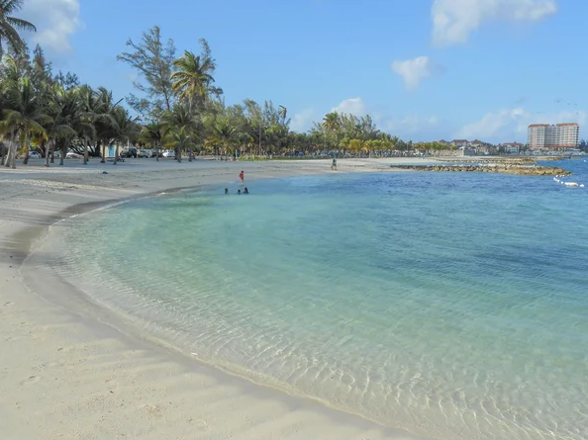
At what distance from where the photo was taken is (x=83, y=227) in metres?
15.5

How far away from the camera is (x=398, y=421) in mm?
4297

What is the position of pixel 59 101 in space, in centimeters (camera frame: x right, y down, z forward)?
(-1839, -934, 3612)

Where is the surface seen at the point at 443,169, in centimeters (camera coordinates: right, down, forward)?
(2584, -870, 7906)

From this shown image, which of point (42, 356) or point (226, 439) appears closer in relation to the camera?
point (226, 439)

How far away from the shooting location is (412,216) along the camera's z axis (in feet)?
71.3

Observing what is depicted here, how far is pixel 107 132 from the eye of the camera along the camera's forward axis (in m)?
42.5

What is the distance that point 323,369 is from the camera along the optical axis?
542 centimetres

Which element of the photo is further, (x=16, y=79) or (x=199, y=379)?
(x=16, y=79)

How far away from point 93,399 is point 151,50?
6817 centimetres

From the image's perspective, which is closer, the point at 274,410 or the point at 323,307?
the point at 274,410

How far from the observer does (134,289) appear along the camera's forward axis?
8.59 m

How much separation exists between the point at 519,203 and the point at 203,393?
96.2ft

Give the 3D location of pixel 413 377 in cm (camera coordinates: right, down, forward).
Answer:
(138, 182, 532)

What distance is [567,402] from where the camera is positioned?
484 centimetres

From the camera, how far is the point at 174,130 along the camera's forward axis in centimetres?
5308

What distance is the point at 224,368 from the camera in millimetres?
5305

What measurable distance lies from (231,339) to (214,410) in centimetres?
213

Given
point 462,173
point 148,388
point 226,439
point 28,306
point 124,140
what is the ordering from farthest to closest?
point 462,173 > point 124,140 > point 28,306 > point 148,388 > point 226,439

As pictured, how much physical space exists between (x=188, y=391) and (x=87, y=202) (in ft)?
66.3

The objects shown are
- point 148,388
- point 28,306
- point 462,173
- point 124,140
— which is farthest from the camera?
point 462,173

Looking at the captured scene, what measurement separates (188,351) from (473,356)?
12.0 feet

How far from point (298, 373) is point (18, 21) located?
113 feet
